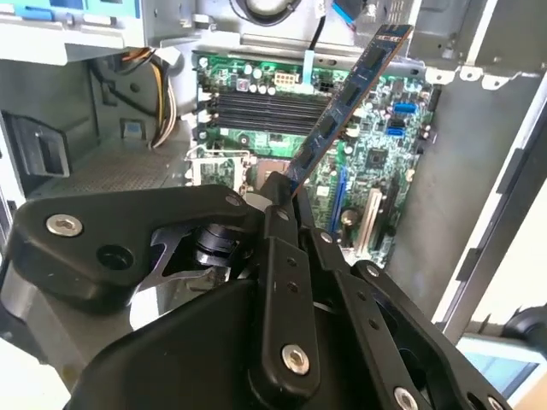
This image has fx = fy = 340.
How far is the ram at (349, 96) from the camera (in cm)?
13.6
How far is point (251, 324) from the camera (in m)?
0.075
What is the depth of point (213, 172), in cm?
37.6
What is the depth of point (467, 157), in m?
0.289
